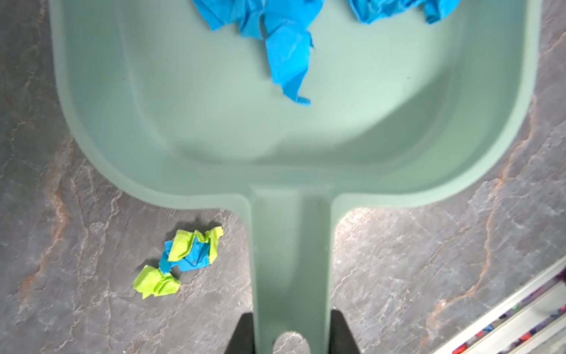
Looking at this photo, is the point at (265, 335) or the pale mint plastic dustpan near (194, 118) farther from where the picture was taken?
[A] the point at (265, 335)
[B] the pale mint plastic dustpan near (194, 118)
B
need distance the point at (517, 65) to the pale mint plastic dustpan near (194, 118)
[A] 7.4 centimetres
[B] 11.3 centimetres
B
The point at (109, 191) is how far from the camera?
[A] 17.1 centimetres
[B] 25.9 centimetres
A
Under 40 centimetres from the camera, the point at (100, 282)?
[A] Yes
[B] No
A
